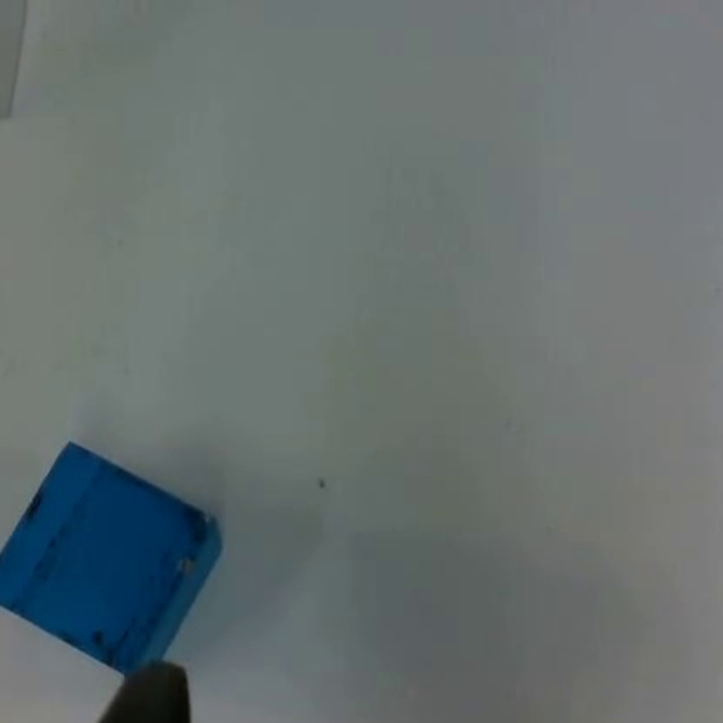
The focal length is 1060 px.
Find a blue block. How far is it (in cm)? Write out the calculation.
Pixel: (105, 561)
Edge pixels: (62, 640), (148, 483)
Size in the image = sqrt((148 - 62)^2 + (640 - 483)^2) = 179 px
Physical size ≈ 4.8 cm
Depth = focal length * physical size / size in the image = 1060 * 4.8 / 179 = 28.4 cm
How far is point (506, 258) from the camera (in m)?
0.360
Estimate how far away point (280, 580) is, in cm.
33.7
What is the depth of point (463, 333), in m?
0.354
